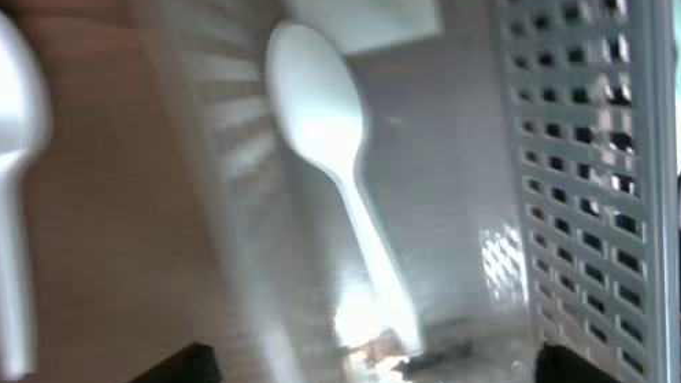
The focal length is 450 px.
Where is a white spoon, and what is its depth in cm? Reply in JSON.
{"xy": [311, 87], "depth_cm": 18.2}
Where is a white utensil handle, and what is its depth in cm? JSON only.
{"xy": [382, 269], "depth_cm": 21.7}
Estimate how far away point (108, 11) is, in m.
0.177
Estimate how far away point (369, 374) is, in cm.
23.6
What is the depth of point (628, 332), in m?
0.159
